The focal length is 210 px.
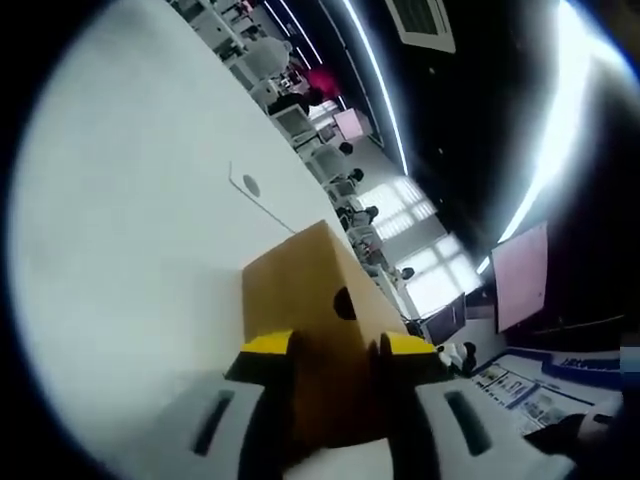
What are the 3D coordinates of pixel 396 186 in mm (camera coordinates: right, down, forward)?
(1617, -1465, 5263)

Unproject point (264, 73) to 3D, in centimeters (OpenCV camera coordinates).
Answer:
(-71.9, -171.6, 154.2)

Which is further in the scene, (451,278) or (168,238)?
(451,278)

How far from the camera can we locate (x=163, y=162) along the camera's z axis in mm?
128

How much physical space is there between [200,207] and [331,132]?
11.382ft

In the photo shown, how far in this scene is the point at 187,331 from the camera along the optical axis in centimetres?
9.5

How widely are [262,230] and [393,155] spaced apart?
230.40 inches

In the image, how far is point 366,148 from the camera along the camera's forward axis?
5.810 meters

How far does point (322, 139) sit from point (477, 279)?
439.5 centimetres

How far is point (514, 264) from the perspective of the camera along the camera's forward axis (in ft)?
2.216

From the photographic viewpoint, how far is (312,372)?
0.094 meters

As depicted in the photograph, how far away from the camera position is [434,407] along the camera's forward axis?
0.046m

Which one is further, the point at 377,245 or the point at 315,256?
the point at 377,245

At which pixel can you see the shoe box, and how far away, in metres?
[315, 300], 0.120 metres

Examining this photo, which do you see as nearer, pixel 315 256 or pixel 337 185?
pixel 315 256

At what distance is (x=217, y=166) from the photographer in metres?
0.217

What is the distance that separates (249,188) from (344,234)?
69.0cm

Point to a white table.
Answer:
(130, 250)

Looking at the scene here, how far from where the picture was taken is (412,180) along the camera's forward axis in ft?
17.111
